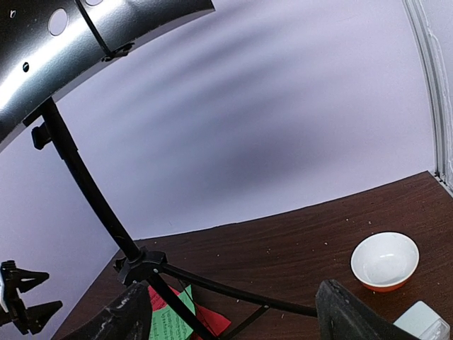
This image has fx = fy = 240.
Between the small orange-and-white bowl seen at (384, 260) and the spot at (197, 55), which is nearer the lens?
The small orange-and-white bowl seen at (384, 260)
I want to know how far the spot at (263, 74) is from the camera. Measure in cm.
53.3 cm
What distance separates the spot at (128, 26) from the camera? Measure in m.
0.132 m
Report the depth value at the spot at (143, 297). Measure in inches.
3.3 in
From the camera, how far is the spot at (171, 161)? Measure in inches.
27.5 in
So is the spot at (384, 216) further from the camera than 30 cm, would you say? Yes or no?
Yes
